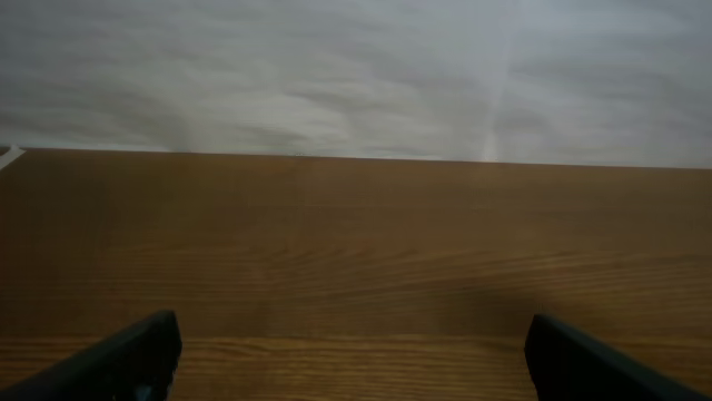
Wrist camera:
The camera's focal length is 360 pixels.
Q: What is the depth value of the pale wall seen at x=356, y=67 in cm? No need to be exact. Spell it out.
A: Fifty-eight centimetres
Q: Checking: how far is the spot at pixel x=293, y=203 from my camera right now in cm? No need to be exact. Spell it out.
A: Fifty-one centimetres
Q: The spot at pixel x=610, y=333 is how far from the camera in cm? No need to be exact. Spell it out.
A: Thirty-two centimetres
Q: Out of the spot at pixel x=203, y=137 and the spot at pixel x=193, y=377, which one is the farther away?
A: The spot at pixel x=203, y=137
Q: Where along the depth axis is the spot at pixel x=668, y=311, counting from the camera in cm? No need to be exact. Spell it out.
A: Thirty-five centimetres
